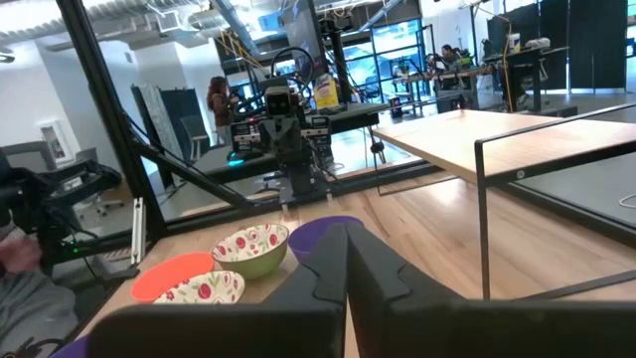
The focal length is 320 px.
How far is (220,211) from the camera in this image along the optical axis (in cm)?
78.4

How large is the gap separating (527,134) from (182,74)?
4.380 m

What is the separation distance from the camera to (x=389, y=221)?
59.0 centimetres

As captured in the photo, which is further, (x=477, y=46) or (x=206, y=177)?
(x=477, y=46)

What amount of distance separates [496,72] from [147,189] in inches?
148.29

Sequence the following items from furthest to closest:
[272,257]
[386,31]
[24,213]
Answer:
1. [386,31]
2. [24,213]
3. [272,257]

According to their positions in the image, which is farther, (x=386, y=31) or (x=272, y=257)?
(x=386, y=31)

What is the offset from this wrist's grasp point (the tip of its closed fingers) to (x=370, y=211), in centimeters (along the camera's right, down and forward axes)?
(9.5, 3.7, 53.6)

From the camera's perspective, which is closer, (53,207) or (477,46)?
(53,207)

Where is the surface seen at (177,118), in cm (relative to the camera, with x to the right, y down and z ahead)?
(-164.1, -75.7, 383.8)

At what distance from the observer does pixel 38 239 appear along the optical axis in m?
0.722

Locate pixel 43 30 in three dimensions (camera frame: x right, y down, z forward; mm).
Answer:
(-3063, -1712, 3635)

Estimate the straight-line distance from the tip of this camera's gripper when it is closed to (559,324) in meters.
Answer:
0.074

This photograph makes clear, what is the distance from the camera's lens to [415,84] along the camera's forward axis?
3698 millimetres

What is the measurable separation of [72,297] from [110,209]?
365.6cm

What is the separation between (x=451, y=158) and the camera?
36.8cm

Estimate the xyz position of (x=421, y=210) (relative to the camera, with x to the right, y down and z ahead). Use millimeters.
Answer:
(193, 50, 600)

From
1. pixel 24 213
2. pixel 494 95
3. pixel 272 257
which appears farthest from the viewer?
pixel 494 95

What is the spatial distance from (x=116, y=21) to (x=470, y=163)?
4628mm

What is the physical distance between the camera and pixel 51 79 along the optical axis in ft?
12.280

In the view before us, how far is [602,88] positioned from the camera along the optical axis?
10.974 feet

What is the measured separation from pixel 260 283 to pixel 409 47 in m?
4.035

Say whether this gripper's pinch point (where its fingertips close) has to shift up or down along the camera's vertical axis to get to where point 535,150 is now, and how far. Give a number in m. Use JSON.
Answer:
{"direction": "up", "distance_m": 0.051}

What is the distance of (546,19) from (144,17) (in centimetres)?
454.2

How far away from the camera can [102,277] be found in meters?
0.617

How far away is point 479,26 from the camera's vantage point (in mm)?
3699

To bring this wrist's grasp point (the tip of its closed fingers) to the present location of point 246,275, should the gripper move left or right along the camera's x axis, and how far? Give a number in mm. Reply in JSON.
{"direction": "left", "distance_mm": 116}
